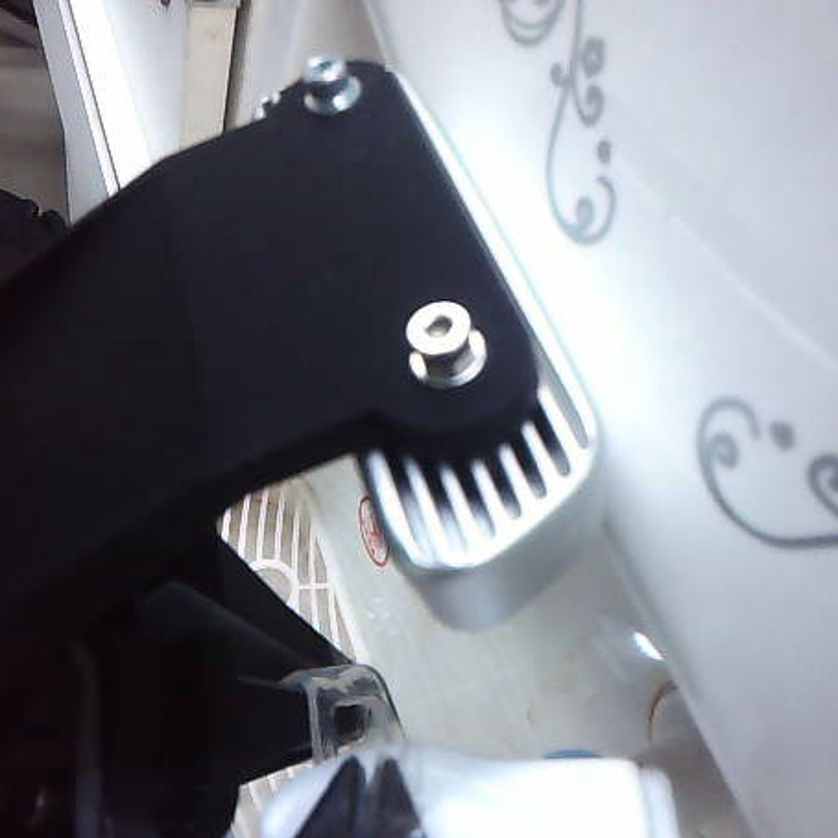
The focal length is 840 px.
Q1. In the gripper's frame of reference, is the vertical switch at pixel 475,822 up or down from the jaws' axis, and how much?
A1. 0.009 m down

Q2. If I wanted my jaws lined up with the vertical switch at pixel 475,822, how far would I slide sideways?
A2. 0.013 m to the right

